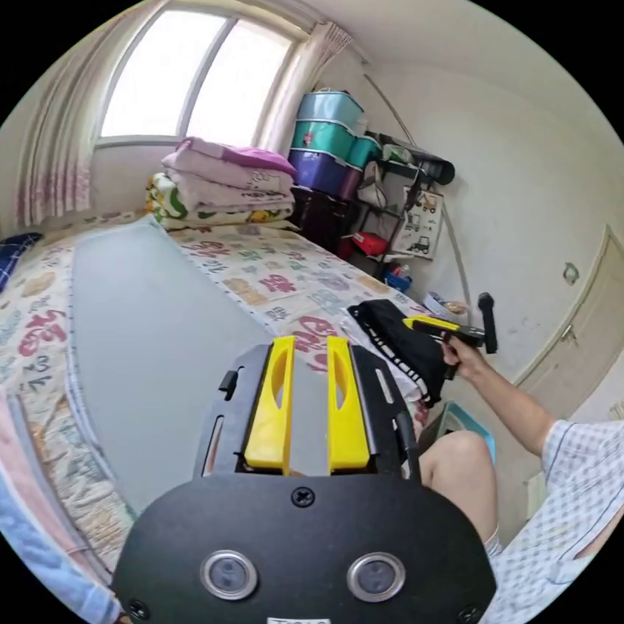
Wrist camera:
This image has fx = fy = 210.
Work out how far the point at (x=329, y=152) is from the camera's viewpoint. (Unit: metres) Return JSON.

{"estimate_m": 1.463}

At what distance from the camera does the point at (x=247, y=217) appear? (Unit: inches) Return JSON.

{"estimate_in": 48.0}

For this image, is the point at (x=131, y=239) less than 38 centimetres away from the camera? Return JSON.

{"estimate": false}

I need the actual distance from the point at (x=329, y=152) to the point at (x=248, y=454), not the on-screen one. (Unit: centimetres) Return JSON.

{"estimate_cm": 197.9}

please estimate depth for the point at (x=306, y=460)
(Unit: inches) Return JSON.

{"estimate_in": 11.9}

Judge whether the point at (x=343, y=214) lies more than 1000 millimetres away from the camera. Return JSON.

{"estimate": true}

